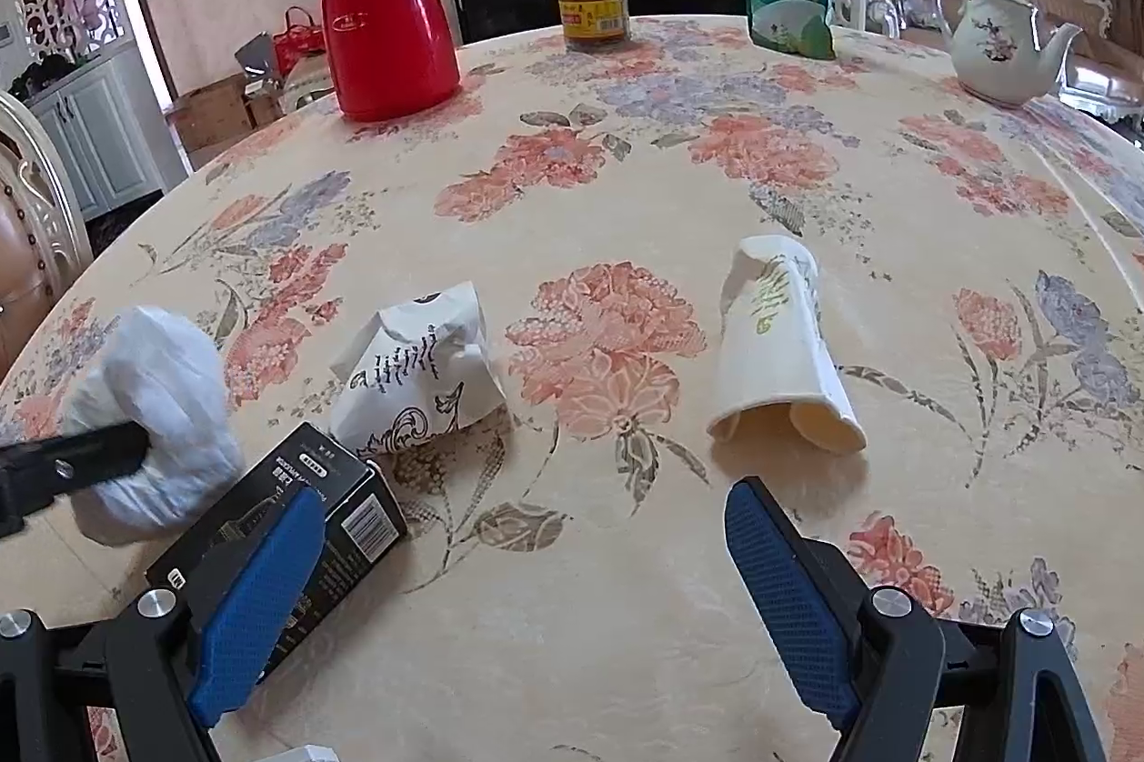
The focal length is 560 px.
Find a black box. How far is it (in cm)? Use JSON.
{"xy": [339, 553], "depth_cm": 16.9}
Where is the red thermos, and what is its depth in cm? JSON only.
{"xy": [386, 14], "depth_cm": 47.8}
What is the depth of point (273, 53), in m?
3.176
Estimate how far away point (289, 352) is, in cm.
28.2
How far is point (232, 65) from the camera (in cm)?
329.0
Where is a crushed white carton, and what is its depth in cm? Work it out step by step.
Location: (423, 368)
Edges: (336, 397), (487, 349)
Size in pixels = √((487 - 336)² + (397 - 349)²) = 158 px
True size ≈ 5.8 cm
Depth = focal length × true size / size in pixels = 560 × 5.8 / 158 = 20.6 cm
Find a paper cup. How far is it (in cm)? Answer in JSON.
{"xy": [782, 341], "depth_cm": 18.3}
